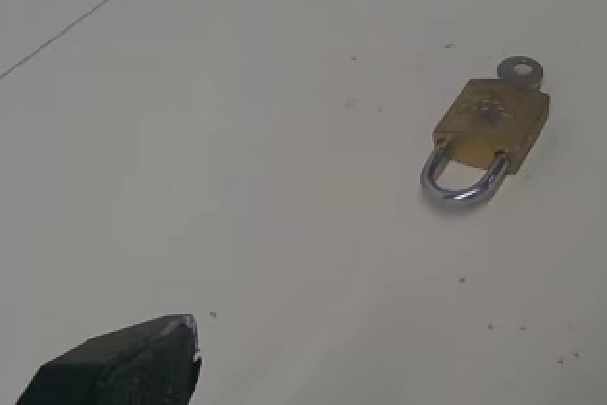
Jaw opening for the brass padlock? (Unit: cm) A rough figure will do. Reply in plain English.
Around 2 centimetres, I'd say.
